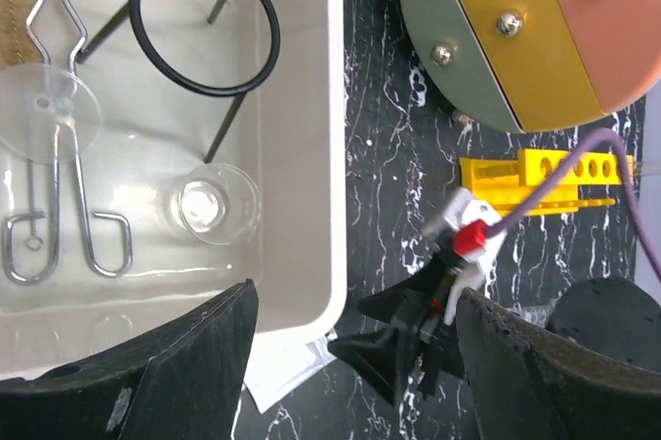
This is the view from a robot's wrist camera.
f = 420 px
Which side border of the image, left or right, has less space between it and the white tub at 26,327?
left

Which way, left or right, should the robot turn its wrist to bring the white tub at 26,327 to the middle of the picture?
left

